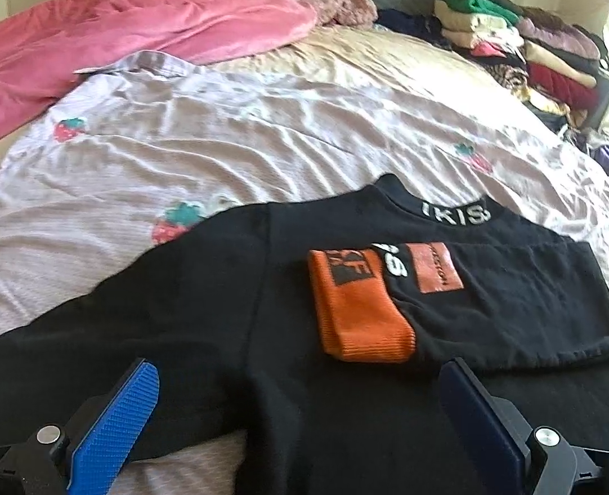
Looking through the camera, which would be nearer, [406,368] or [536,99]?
[406,368]

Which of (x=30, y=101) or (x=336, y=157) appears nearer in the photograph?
(x=336, y=157)

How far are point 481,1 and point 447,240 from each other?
172.6 cm

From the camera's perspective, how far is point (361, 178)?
1.160 ft

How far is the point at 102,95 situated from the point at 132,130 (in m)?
0.193

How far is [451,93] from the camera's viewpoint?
766mm

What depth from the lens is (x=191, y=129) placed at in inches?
14.91

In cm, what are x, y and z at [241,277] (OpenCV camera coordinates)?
(-4.1, 2.0, 22.4)

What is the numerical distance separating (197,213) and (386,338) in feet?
0.590

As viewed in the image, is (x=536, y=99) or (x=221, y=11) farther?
(x=536, y=99)

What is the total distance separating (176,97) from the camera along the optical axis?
1.412 feet

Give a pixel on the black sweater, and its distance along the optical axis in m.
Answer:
[352,445], 0.161 m

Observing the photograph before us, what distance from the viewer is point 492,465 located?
2.55 inches

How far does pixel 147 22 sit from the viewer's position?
22.40 inches

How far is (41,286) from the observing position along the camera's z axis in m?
0.207

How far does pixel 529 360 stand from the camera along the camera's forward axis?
0.690 feet

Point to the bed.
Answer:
[16, 201]

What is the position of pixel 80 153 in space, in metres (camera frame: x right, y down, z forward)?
(-0.266, -0.117, 0.342)

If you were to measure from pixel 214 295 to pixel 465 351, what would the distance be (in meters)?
0.170
